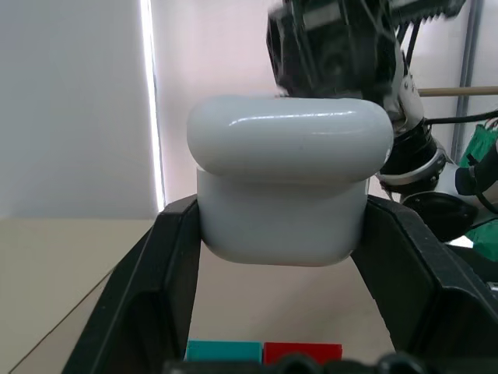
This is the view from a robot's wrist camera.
[request] Estimate depth: the small glossy white rounded-square case seen at column 288, row 178. Give it in inches. Round it.
[reply] 3 in.
[request] check: width of the small glossy white rounded-square case seen at column 288, row 178 < 4.3 in? (Y/N)
[reply] Y.
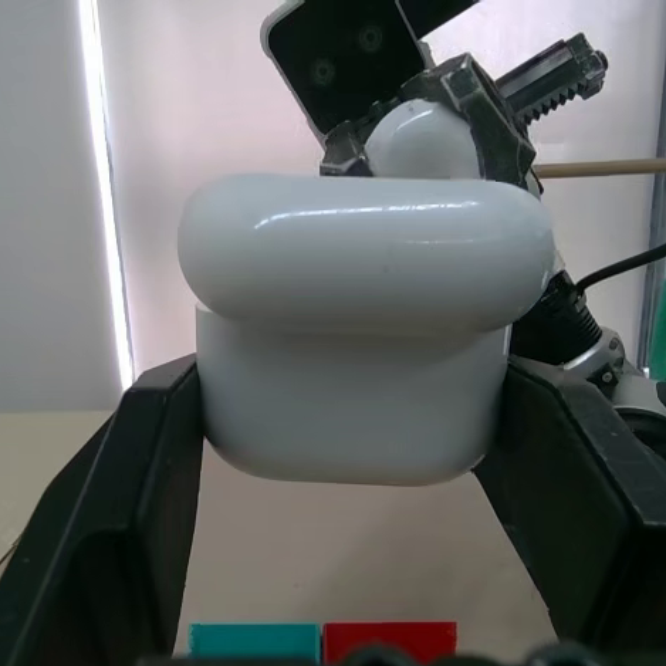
[request] Estimate depth: the white case seen at column 354, row 342. Give it in inches. Round it.
[reply] 3 in.
[request] check: width of the white case seen at column 354, row 342 < 4 in? (Y/N)
[reply] Y.
